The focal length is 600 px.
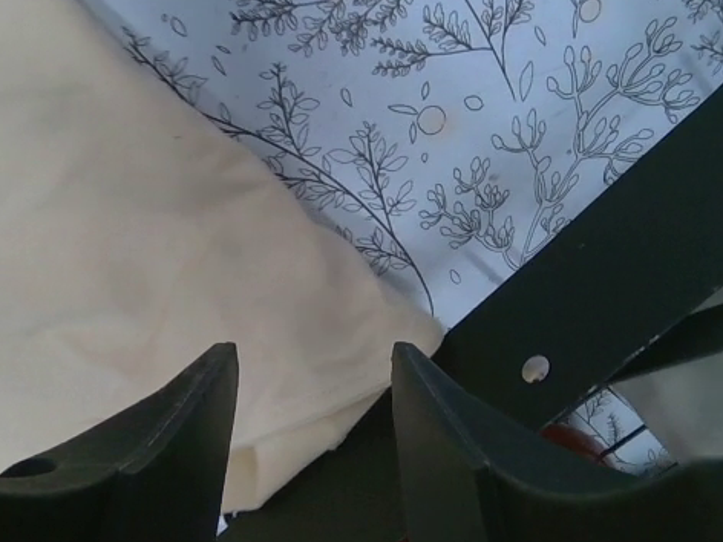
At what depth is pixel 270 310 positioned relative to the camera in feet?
0.659

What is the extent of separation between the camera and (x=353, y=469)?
19.1cm

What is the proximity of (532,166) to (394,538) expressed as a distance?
0.123 metres

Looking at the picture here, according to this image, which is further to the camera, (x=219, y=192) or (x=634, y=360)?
(x=219, y=192)

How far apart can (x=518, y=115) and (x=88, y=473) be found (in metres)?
0.165

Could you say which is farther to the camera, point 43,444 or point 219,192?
point 43,444

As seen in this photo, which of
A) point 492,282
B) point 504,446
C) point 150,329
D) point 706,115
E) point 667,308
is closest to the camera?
point 504,446

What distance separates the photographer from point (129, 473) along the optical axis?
6.7cm

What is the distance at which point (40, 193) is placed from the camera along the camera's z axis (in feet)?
0.553

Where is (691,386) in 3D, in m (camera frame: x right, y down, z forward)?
(0.093, 0.033, 0.175)

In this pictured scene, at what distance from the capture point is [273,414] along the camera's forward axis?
194mm

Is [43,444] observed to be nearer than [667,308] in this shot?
No

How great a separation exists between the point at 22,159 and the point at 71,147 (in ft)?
0.047

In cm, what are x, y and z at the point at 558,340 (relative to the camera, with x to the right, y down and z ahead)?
(5.3, 1.9, 16.5)

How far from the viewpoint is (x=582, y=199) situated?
213 mm

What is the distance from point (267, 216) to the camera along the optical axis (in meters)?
0.189

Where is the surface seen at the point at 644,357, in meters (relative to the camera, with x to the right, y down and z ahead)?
(0.069, 0.021, 0.152)

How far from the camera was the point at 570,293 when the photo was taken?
0.562 ft

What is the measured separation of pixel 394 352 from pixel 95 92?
0.348 ft

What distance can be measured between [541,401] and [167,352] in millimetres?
124

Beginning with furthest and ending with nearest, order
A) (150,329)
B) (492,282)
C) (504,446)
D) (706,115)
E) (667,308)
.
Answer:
(492,282) → (150,329) → (706,115) → (667,308) → (504,446)

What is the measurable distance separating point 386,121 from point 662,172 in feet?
0.257

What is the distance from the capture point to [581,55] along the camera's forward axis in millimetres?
187
